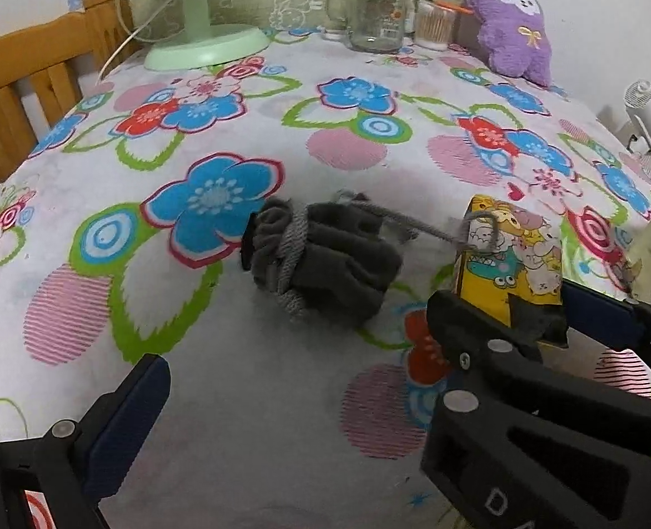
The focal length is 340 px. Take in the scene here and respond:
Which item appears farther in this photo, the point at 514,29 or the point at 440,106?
the point at 514,29

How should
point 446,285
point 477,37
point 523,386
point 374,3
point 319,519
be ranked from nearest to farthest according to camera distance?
point 523,386, point 319,519, point 446,285, point 374,3, point 477,37

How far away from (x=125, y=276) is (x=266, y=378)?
0.088 m

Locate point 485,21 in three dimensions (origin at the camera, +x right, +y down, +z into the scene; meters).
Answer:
(0.246, -0.360, 0.374)

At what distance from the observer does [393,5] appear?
328 millimetres

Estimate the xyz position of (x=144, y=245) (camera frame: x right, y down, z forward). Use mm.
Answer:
(-94, -10, 160)

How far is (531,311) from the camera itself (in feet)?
0.370

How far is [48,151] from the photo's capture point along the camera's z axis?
0.732 ft

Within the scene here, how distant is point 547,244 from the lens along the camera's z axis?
0.423 feet

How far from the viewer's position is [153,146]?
21.9cm

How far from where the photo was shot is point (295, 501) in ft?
0.312

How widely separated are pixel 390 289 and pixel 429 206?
6.5 cm

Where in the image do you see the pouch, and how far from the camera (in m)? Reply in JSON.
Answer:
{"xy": [326, 267], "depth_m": 0.120}

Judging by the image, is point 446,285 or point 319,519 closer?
point 319,519

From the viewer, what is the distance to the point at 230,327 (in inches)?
5.35

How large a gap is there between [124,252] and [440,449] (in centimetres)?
16.7

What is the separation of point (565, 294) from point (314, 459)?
0.120 metres

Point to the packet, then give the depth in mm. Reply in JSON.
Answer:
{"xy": [509, 262], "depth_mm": 125}

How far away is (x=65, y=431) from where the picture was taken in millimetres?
60
